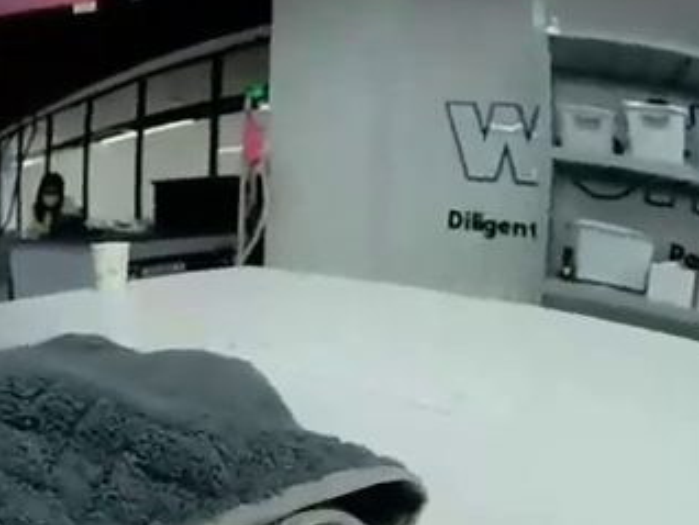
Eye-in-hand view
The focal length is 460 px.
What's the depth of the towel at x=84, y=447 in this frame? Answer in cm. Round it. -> Approximately 11cm.
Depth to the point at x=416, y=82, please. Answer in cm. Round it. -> Approximately 264cm.
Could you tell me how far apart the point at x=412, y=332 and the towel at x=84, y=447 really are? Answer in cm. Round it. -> Approximately 51cm.
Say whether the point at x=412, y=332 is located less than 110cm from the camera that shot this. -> Yes.
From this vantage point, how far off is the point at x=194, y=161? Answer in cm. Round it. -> Approximately 403cm.
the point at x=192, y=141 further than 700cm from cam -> No.
